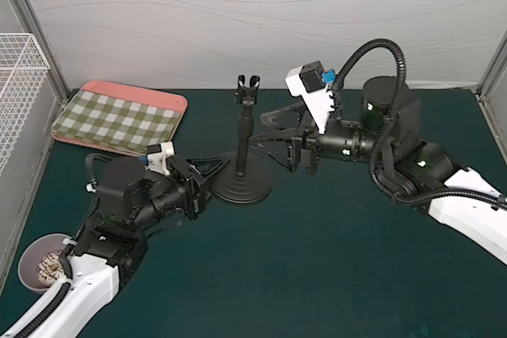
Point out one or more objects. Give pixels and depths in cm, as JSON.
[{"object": "black round stand base", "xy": [235, 190], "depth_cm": 72.4}]
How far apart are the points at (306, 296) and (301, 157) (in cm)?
39.8
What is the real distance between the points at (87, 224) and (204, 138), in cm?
53.4
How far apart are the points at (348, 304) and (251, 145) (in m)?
0.428
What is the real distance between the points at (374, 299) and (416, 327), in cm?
8.9
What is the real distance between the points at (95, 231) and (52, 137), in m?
0.577
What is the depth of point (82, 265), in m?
0.566
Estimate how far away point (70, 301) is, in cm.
51.3
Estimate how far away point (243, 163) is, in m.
0.730
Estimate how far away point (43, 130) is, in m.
1.180
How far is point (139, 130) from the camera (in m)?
1.147
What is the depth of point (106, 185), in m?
0.594
